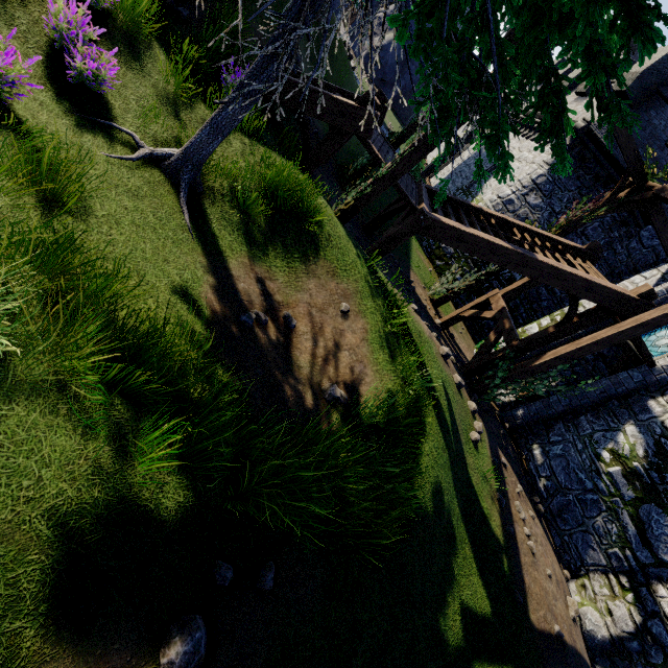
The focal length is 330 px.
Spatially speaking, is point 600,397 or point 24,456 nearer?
point 24,456

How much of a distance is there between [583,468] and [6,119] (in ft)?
44.3

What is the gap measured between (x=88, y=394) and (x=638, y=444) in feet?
40.2

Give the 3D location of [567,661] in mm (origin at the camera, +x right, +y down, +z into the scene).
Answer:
(4360, 6115, 6242)

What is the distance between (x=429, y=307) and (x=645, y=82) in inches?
462

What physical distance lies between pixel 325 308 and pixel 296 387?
1.75 meters

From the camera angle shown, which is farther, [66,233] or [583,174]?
[583,174]

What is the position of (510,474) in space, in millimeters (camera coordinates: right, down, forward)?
(4585, 3638, 8656)

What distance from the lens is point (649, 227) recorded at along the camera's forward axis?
1487cm

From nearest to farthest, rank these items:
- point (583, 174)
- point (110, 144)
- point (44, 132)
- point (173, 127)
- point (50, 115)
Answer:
point (44, 132) → point (50, 115) → point (110, 144) → point (173, 127) → point (583, 174)

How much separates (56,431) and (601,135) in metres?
19.6

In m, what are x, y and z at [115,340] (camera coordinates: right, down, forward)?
(-1.83, 0.06, 2.80)

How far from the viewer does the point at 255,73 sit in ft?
12.8

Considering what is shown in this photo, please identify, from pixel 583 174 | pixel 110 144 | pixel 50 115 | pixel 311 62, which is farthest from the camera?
pixel 583 174

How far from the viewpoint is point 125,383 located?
9.05 feet

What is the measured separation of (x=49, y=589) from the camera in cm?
199

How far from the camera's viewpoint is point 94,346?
274 centimetres

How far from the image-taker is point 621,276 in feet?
52.6

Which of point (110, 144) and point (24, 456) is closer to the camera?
point (24, 456)

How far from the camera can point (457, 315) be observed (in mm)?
13125

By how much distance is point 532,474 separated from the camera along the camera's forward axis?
10.4 m

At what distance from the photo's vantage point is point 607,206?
11031 millimetres

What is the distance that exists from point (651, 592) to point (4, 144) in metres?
14.8
